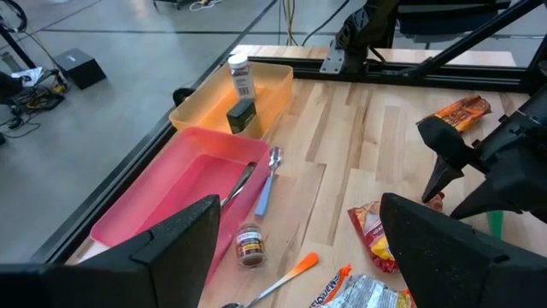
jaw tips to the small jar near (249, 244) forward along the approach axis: 21.9 cm.
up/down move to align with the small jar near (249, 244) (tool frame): Down 18.7 cm.
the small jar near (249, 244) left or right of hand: Left.
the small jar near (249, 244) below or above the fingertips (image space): Below.
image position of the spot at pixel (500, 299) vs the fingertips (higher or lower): Lower.
